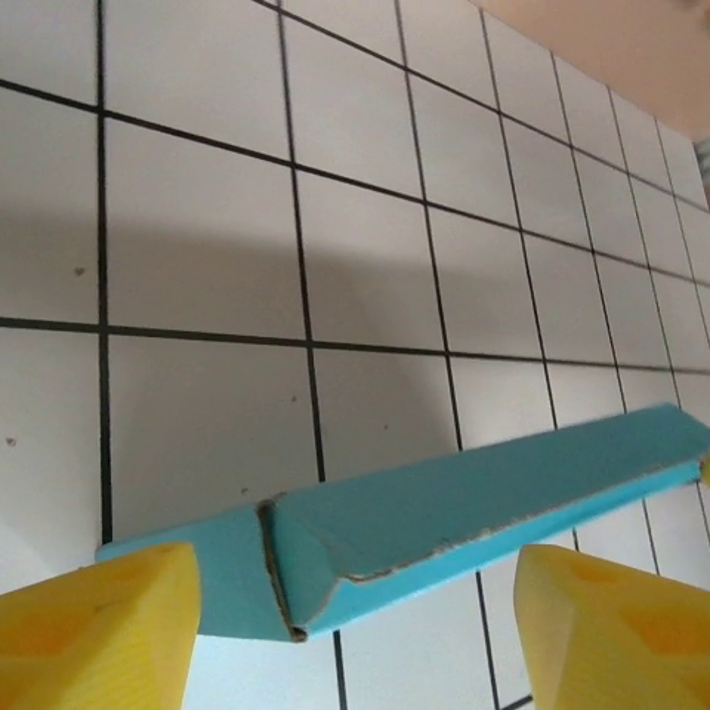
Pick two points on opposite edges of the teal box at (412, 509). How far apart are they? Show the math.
True size ≈ 2.8 cm
Edge pixels: (401, 468), (435, 585)
Size in the image = √((435 − 401)² + (585 − 468)²) = 122 px
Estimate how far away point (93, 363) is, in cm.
23.1
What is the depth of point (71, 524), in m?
0.21
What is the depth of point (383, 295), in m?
0.34
